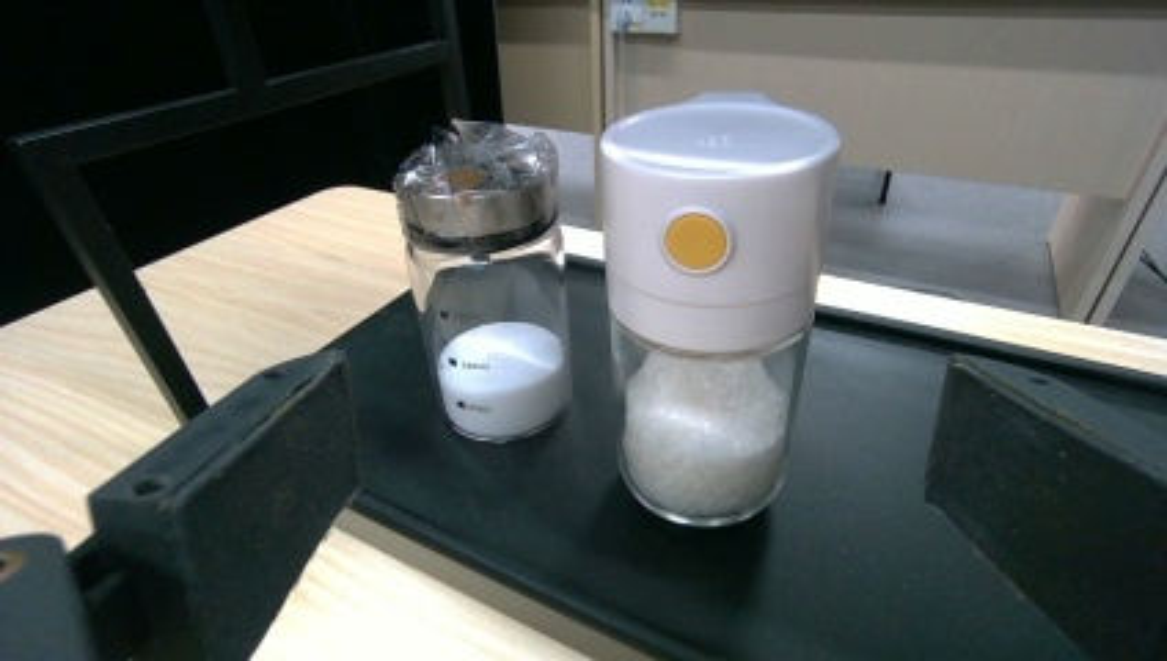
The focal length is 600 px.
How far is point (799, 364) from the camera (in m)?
0.175
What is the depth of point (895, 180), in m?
2.165
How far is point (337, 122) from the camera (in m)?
1.097
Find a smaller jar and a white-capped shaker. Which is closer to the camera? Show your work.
Smaller jar: pixel (485, 298), depth ≈ 20.6 cm
White-capped shaker: pixel (716, 304), depth ≈ 14.6 cm
Comparison: 14.6 < 20.6
Closer: white-capped shaker
